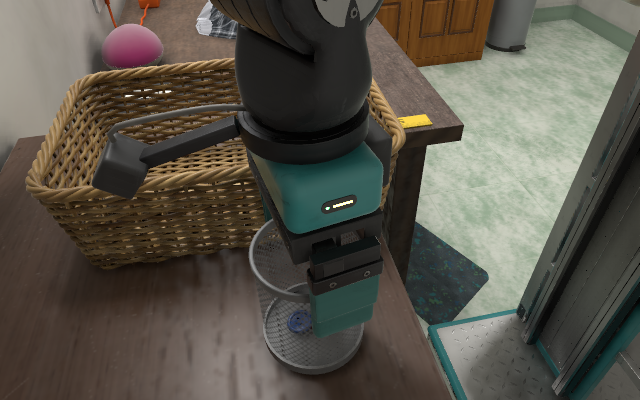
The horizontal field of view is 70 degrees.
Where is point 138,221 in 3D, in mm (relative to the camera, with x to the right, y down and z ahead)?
(-154, 18, 385)

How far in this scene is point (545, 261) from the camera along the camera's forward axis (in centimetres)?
109.1

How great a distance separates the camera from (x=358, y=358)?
1.163 feet

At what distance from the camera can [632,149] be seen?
76.8 centimetres

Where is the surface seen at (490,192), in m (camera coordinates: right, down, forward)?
(0.698, -0.031, 1.859)

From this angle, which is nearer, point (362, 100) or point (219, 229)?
point (362, 100)

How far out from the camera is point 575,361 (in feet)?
3.214

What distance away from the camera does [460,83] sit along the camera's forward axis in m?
2.563

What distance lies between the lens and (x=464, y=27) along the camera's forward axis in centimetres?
261.2

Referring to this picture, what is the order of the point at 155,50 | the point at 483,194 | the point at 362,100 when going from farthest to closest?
1. the point at 483,194
2. the point at 155,50
3. the point at 362,100

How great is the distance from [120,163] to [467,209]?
1702 mm

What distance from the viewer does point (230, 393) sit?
336 mm

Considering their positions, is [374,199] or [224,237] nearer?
[374,199]

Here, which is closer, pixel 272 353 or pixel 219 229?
pixel 272 353

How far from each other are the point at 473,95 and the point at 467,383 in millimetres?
1747

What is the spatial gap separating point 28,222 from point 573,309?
1046 mm

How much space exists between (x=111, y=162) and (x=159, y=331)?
0.201m

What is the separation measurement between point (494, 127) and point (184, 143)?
2211 millimetres

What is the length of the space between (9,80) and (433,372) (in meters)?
0.659

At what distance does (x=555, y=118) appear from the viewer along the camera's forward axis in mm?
2264

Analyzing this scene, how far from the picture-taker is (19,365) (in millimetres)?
358

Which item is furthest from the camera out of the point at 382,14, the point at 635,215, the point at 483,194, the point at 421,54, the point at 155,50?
the point at 421,54

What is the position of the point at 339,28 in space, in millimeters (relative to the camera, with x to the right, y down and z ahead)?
(8, -68, 181)
